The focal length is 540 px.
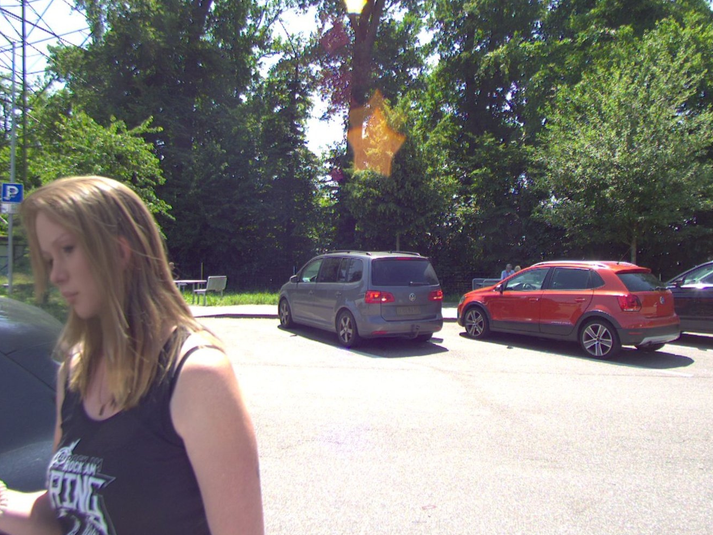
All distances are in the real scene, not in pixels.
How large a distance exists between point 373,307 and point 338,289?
978 millimetres

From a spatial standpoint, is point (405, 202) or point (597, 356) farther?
point (405, 202)

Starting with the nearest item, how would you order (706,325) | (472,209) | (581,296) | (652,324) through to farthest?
1. (652,324)
2. (581,296)
3. (706,325)
4. (472,209)

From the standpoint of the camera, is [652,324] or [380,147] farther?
[380,147]

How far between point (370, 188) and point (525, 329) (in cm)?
981

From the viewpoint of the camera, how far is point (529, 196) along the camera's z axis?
24.5 metres

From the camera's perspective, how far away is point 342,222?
26.5 meters

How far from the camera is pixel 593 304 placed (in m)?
8.54

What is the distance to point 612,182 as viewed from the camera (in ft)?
64.1

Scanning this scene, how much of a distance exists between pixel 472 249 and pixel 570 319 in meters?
17.2

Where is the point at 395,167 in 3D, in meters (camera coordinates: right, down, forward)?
(1.36, -3.24, 18.03)

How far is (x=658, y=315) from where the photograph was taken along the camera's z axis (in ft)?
27.3

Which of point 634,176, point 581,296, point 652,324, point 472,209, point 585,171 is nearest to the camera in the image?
point 652,324

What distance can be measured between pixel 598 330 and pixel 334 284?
171 inches

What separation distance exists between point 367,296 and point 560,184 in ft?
40.5

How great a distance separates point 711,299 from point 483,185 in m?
16.2

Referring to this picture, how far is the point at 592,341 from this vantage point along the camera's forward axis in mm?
8551

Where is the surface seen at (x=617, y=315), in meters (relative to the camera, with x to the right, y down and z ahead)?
(3.89, 0.68, 8.14)

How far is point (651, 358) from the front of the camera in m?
8.35

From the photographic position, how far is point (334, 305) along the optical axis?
9.60 meters

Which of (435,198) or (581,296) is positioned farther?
(435,198)

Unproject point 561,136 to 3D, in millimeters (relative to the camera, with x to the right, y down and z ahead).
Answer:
(7620, -4695, 20114)

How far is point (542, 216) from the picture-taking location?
2012cm
